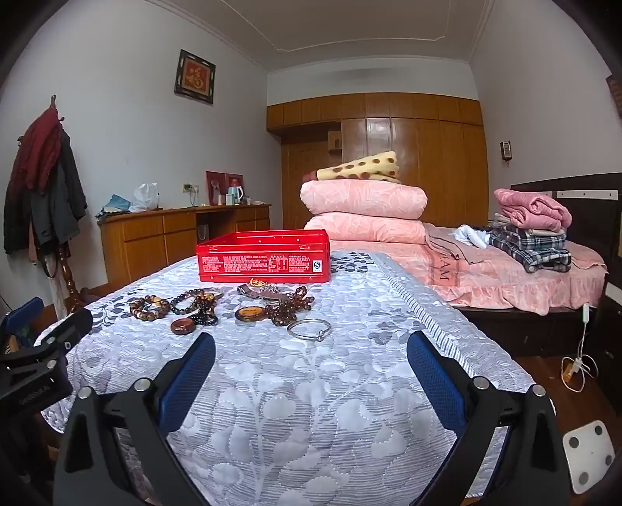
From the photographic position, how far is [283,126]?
11.804 ft

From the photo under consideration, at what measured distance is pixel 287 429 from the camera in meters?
0.12

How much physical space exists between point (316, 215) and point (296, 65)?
3.86 metres

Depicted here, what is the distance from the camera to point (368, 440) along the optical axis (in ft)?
0.37

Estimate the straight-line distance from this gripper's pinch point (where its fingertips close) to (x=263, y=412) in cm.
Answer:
6.6

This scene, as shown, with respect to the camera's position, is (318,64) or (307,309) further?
(318,64)

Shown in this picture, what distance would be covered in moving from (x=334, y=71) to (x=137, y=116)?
3216 mm

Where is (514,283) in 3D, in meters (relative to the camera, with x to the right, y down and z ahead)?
(0.854, 0.074, 0.731)

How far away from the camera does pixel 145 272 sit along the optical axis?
1464 millimetres

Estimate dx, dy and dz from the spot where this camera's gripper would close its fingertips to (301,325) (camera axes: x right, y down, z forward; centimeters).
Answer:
(-1.1, 2.9, 12.6)

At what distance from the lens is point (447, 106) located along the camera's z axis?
2.64 metres

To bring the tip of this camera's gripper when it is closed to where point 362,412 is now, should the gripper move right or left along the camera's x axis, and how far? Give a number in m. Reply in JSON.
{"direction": "right", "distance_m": 0.032}

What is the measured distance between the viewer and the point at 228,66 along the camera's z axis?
242.9 centimetres

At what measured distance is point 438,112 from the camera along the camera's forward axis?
272.3cm

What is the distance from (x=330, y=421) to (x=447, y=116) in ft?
13.36

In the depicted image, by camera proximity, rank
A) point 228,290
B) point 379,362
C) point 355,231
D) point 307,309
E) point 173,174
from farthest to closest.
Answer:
point 173,174
point 355,231
point 228,290
point 307,309
point 379,362

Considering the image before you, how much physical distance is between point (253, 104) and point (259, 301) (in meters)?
4.05

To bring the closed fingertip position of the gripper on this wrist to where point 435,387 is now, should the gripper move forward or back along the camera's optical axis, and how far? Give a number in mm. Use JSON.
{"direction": "back", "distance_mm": 56}

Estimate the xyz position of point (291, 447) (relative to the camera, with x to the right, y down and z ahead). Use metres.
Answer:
(-0.011, 0.108, 0.112)

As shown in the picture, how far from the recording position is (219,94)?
2450 millimetres

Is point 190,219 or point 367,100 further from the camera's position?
point 367,100

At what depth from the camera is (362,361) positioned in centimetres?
18.5

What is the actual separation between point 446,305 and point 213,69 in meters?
3.59

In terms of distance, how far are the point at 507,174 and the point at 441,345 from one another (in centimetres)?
323.1

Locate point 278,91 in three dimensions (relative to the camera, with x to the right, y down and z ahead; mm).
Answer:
(-583, -3132, 3463)

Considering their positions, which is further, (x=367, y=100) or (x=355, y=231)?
(x=367, y=100)

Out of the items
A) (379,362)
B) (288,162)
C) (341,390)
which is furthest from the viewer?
(288,162)
